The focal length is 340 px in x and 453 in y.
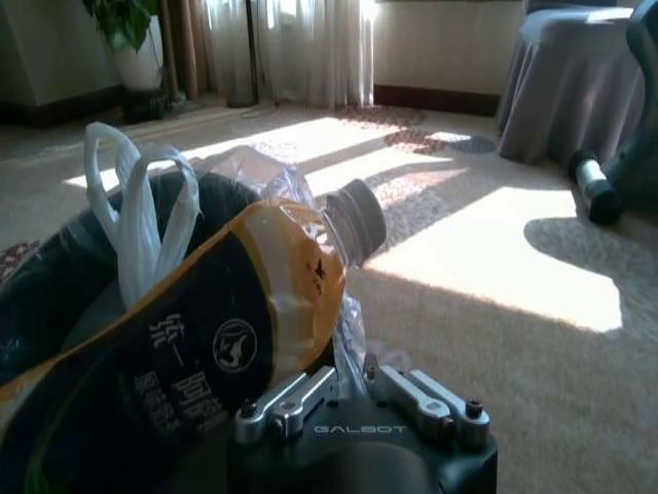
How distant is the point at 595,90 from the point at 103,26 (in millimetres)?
2308

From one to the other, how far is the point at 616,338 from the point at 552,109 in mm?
925

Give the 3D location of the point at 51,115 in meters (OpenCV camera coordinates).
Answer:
(-1.682, -0.625, 1.975)

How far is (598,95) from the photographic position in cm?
130.8

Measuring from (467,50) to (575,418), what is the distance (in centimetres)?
174.5

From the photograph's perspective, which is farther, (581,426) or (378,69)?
(378,69)

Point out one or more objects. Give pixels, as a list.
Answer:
- white knotted plastic bag (139,220)
- crushed bottle (221,329)

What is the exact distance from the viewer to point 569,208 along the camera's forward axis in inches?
44.79

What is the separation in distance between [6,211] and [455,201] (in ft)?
5.31

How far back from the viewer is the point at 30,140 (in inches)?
70.62

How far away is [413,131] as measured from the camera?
1781 millimetres

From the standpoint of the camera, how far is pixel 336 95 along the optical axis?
6.983ft

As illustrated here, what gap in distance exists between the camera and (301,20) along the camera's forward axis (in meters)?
2.12

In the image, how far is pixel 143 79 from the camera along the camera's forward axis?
75.81 inches

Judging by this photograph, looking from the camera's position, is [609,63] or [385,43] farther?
[385,43]

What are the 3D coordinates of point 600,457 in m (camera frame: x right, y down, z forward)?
(0.434, 0.246, 0.542)

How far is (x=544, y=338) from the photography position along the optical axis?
0.73 metres

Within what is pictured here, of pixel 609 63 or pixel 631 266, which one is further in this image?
pixel 609 63
